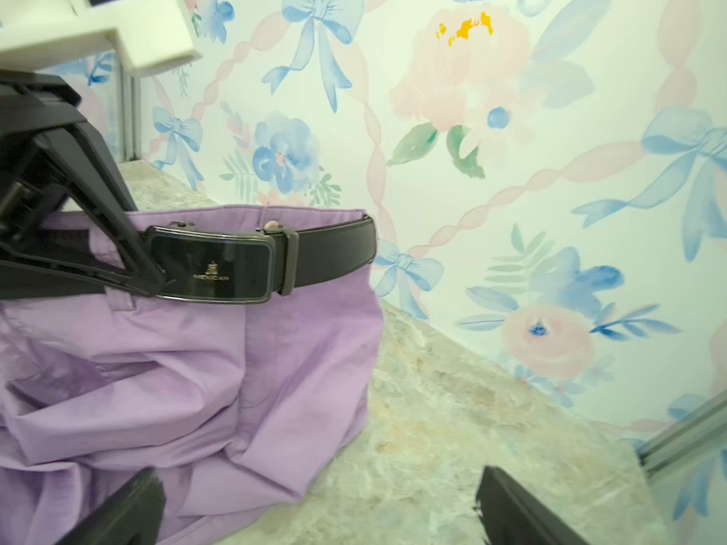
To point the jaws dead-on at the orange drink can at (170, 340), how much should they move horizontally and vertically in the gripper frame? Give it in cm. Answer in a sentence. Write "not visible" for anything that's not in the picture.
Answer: not visible
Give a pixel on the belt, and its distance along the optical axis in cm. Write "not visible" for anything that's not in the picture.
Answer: (330, 245), 22.3 cm
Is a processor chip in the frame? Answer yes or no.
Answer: No
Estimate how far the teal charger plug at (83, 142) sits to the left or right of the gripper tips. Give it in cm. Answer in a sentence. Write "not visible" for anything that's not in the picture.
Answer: not visible
